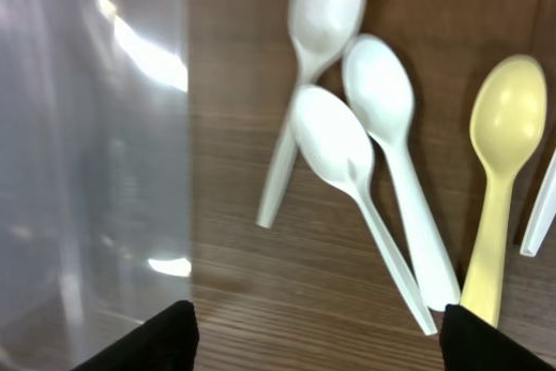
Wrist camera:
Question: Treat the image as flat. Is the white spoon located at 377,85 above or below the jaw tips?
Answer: Above

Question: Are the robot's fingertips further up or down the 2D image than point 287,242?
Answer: Down

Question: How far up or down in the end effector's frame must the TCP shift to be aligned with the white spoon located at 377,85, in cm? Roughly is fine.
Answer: Up: 5 cm

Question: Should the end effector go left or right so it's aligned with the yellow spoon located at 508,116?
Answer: Right

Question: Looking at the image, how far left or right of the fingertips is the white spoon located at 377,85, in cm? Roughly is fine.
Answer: Right: 3 cm

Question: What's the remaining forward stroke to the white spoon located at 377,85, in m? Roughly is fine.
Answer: 0.11 m

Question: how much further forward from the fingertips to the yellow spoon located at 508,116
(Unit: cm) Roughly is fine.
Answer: 10 cm

